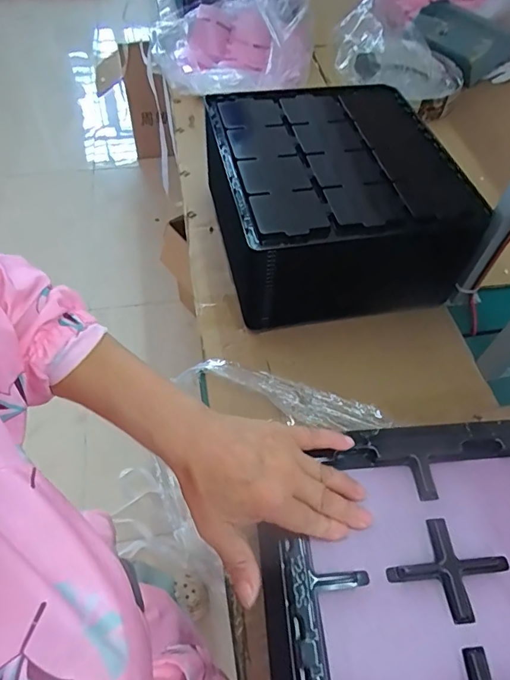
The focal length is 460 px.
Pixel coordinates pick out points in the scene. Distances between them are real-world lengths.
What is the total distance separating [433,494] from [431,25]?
1.311m

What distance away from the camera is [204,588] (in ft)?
3.713

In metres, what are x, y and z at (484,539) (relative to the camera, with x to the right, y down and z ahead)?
(0.172, 0.149, 0.347)

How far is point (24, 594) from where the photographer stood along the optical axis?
0.176m

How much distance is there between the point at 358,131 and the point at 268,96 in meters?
0.170

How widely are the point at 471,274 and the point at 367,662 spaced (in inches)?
22.87

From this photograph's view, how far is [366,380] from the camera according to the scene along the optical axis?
692mm

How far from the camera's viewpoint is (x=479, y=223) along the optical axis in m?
0.639

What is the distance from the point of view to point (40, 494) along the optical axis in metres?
0.215

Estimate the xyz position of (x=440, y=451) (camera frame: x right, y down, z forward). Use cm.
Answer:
(14.9, 9.0, 37.4)

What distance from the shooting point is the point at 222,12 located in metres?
1.268

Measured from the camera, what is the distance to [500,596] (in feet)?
1.069

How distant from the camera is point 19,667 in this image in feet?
0.576

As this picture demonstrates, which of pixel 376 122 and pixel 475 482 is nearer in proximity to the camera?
pixel 475 482

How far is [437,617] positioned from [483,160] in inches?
47.51

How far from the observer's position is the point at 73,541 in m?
0.213

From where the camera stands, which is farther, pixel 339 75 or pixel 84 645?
pixel 339 75

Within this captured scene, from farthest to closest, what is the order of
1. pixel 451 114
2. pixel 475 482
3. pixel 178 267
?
pixel 178 267 > pixel 451 114 > pixel 475 482

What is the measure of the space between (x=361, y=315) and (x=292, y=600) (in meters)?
0.501

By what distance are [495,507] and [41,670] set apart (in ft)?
1.064

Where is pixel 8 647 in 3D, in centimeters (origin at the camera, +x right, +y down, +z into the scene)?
(-9.3, 11.5, 17.4)

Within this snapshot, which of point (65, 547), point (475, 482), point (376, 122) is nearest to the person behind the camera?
point (65, 547)

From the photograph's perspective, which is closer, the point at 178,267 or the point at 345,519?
the point at 345,519
